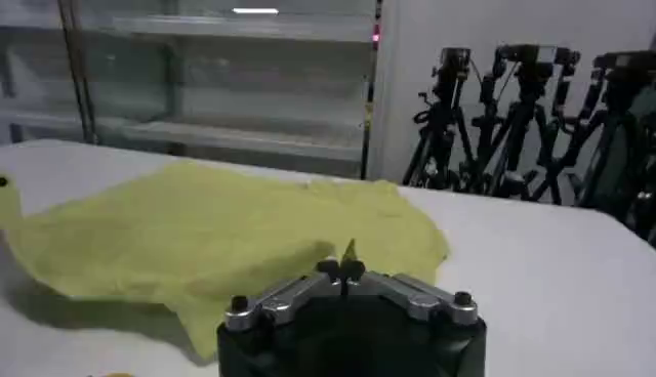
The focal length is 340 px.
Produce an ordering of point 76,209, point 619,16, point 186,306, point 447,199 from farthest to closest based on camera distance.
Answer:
point 619,16
point 447,199
point 76,209
point 186,306

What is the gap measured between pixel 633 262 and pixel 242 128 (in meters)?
1.22

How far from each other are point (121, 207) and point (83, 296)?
0.21 m

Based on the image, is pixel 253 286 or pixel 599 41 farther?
pixel 599 41

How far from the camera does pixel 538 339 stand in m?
0.28

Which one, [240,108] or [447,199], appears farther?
[240,108]

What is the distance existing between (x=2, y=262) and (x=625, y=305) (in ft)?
2.06

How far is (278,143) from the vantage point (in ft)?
3.73

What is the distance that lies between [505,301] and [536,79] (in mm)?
990

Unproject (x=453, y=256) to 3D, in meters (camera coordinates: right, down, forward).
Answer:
(0.144, 0.073, 0.403)

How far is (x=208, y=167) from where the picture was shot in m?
0.65

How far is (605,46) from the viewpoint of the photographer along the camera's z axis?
1343mm

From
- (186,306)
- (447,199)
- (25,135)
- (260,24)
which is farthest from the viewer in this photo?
(25,135)

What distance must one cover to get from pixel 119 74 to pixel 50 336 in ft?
4.09

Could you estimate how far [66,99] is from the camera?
61.85 inches

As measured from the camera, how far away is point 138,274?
1.098 feet

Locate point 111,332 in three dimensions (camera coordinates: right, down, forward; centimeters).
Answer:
(-17.6, 10.9, 26.7)

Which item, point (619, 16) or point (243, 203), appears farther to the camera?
point (619, 16)

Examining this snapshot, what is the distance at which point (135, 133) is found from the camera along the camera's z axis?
49.30 inches

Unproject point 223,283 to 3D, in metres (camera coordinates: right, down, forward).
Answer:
(-0.100, 0.082, 0.315)

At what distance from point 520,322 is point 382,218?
227mm

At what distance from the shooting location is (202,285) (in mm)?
313

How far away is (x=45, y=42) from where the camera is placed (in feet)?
4.91
